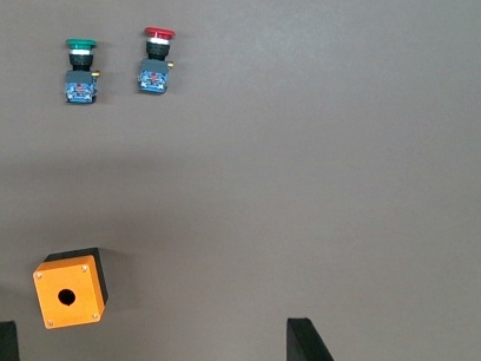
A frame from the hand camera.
How far ahead along the tool axis is the orange box located at (71, 289) from the TCP? Answer in a sentence.
=> The forward distance from the fingertips along the tool axis to the orange box located at (71, 289) is 39.6cm.
Could you work out how far sideways the hand has to go to line up with the orange box located at (71, 289)? Answer in a sentence.
=> The TCP must translate sideways to align with the orange box located at (71, 289), by 12.6cm left.
